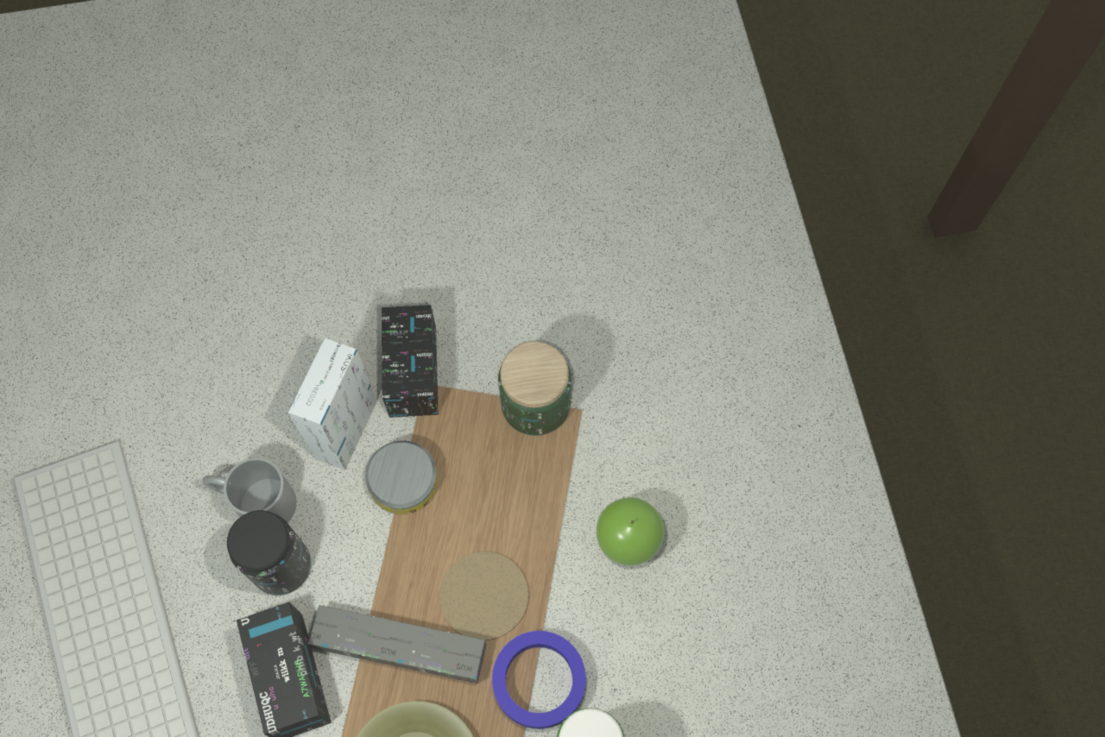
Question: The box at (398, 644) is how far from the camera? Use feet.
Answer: 4.4 ft.

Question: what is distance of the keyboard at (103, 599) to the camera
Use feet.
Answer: 4.5 ft.

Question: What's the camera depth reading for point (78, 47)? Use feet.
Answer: 5.6 ft.

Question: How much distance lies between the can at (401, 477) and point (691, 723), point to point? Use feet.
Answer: 1.4 ft.

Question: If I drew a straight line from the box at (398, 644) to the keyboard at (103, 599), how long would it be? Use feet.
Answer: 1.2 ft.

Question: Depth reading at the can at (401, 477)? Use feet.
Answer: 4.7 ft.

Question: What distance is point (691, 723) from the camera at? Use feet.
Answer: 4.4 ft.

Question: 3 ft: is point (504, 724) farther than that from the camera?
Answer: Yes.

